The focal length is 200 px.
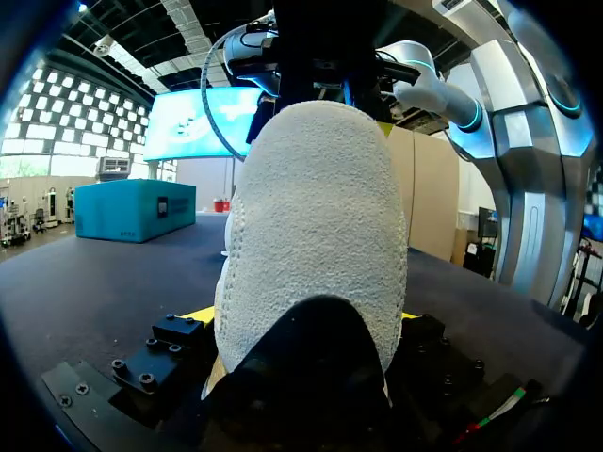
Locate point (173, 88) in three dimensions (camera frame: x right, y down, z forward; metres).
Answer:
(-3.396, -3.843, 3.513)

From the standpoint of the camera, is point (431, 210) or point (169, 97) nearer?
point (169, 97)

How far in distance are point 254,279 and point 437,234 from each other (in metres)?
2.911

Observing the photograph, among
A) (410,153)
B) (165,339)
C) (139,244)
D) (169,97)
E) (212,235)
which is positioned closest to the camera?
(165,339)

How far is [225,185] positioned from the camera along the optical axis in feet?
7.700

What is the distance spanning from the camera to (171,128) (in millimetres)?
1234

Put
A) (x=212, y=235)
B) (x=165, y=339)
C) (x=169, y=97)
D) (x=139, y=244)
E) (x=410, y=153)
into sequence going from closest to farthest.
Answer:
(x=165, y=339), (x=139, y=244), (x=212, y=235), (x=169, y=97), (x=410, y=153)

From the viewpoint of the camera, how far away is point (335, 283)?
0.063 metres

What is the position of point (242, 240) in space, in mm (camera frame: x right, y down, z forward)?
(-20, 4, 69)

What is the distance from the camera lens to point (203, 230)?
53.8cm

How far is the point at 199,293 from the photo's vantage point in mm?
180

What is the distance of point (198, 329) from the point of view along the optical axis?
0.071 meters

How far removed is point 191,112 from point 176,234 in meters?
1.388

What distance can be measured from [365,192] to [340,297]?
0.037 m

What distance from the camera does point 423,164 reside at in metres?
2.116

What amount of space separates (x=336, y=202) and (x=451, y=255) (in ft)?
10.391

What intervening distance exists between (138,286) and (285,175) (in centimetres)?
21.5

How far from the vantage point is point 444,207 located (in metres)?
2.188

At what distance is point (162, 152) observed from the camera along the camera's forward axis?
4.096ft

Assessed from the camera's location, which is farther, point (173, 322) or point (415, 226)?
point (415, 226)

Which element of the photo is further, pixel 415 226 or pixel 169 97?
pixel 415 226

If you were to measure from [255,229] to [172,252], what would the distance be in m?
0.318

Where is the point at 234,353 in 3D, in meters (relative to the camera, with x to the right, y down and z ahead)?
(-0.025, 0.047, 0.063)
